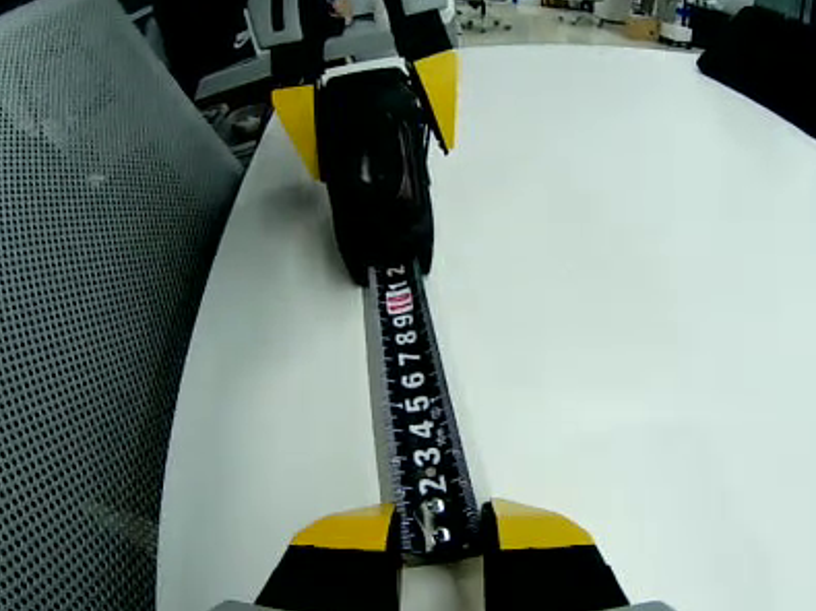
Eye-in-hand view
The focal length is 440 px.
Find the true width of the tape measure. Roughly is fine. About 25 millimeters
The tape measure is how far from the camera? Roughly is fine. About 121 millimeters
